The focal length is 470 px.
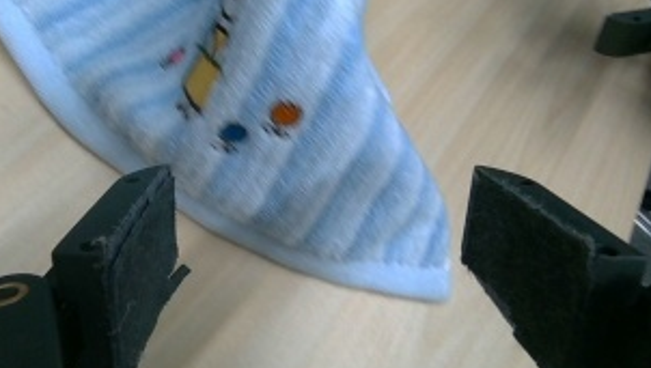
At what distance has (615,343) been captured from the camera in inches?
2.95

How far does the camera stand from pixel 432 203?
0.599ft

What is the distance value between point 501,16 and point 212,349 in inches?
10.35

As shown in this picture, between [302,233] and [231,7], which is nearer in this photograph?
[231,7]

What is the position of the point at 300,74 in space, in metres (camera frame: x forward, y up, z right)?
(0.126, 0.030, -0.007)

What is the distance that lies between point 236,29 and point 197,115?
2.8 cm

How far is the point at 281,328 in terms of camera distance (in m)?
0.162

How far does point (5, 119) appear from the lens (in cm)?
14.9

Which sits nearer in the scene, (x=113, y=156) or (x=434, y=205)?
(x=113, y=156)

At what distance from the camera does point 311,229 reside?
0.523 ft

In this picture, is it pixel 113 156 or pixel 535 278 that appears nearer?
pixel 535 278

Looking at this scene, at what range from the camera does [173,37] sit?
163mm

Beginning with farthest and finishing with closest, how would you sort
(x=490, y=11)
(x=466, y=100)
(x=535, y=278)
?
(x=490, y=11) → (x=466, y=100) → (x=535, y=278)

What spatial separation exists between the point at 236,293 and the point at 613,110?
0.880 ft

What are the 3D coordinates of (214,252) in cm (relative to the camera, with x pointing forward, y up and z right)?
(16.2, -2.4, -3.9)

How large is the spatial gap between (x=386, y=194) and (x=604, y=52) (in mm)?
158

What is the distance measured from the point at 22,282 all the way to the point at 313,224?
10.2 centimetres

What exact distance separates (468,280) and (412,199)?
5.7 centimetres

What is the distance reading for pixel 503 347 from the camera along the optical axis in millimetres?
199

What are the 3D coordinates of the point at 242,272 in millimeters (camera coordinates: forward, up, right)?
(164, -31, -30)

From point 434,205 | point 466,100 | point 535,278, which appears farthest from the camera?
point 466,100

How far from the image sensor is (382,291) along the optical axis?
185mm

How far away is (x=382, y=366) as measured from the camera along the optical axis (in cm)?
17.3
